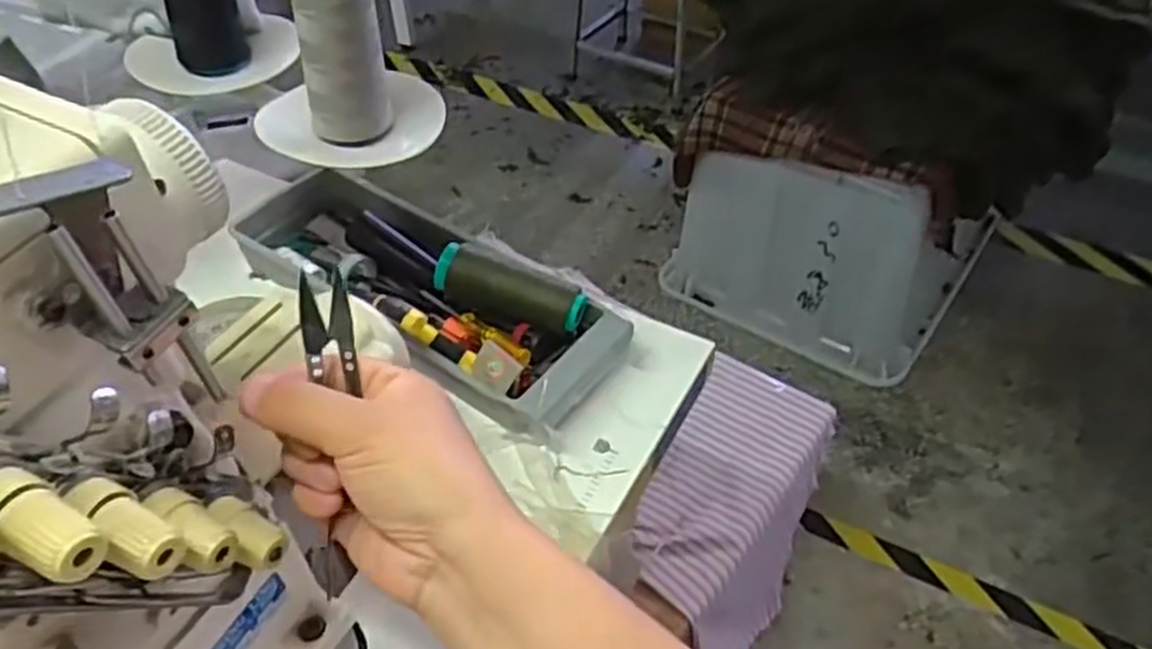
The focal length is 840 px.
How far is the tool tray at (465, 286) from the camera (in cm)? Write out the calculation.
Endpoints: (254, 207), (600, 380)
Actual span ≈ 30.8 cm
Span in pixels = √((600 - 254)² + (380 - 207)²) = 387 px
Depth = focal length · actual span / span in pixels = 840 · 30.8 / 387 = 66.9 cm
